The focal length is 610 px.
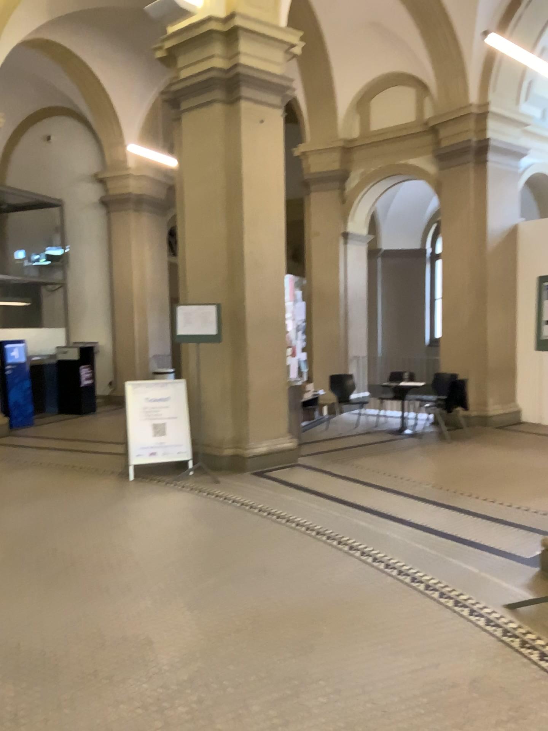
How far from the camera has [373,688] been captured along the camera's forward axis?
2637mm

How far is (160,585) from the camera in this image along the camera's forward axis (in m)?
3.67

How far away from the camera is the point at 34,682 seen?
2.72 meters

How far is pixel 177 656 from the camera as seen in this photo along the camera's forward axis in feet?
9.51

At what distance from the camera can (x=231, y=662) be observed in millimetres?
2846

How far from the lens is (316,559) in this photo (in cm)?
405

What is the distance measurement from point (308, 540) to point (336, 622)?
4.05 feet

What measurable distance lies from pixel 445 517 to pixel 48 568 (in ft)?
9.71

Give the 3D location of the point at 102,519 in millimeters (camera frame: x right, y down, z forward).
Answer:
(-1374, 1246, 4875)

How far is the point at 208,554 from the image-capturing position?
13.6ft

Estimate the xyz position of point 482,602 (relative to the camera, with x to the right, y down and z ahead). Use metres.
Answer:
(1.15, 1.32, 3.39)

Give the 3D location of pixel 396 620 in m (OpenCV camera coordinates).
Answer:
(0.64, 1.35, 3.21)

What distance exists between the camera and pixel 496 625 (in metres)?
3.14

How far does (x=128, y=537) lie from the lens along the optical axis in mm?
4500
